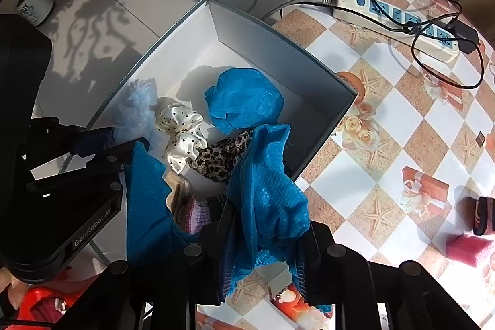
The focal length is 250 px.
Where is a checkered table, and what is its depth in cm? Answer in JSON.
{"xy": [425, 146], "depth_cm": 31.0}
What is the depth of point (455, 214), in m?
0.287
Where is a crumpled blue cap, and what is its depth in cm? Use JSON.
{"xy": [244, 102], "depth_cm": 24.7}
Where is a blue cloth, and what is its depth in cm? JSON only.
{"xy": [268, 194], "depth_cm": 9.6}
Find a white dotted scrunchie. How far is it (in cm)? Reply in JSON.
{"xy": [180, 134], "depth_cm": 27.0}
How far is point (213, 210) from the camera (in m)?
0.252
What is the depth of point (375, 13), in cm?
31.6
